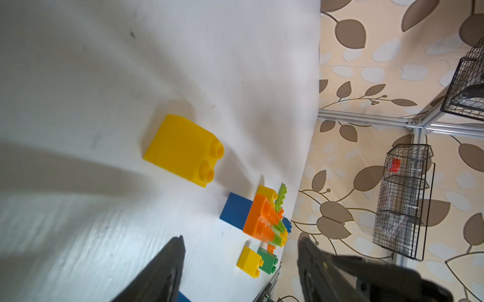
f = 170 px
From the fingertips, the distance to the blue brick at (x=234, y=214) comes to 10 cm.
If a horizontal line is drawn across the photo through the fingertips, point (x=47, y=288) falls below it.
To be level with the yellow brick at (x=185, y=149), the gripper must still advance 3 cm.
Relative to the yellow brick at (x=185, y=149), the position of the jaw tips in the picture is lower.
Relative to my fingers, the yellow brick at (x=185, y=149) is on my left.
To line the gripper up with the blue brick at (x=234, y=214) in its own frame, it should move 1 cm left and 6 cm down.
